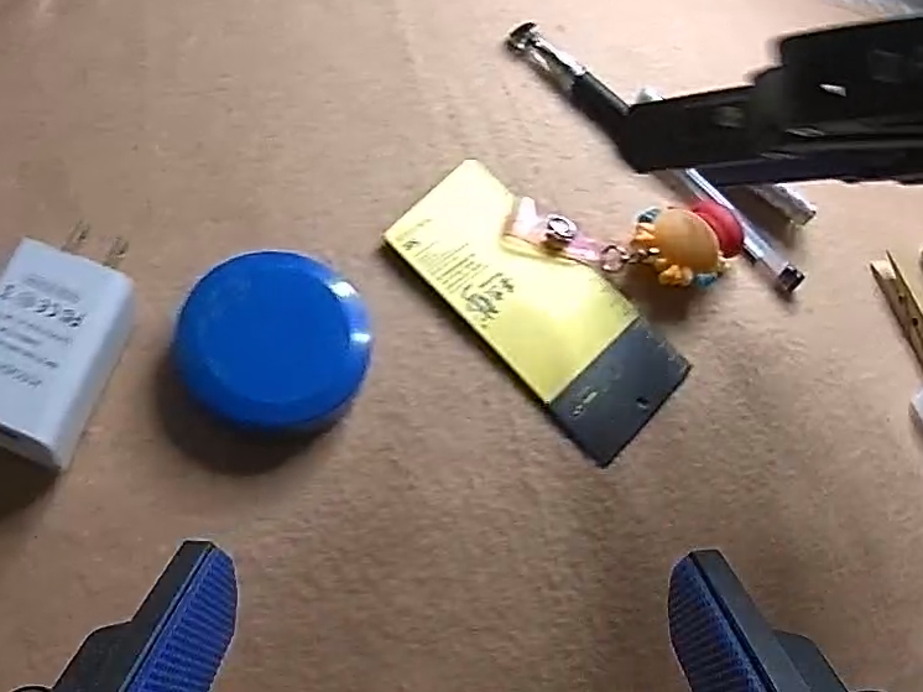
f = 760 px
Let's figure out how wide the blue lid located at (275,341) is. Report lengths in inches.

1.9 in

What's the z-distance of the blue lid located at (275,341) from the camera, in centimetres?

18.4 cm

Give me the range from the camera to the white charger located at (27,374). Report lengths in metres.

0.152 m

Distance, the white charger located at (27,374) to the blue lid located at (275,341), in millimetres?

61 mm

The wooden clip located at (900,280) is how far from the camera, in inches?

10.8 in

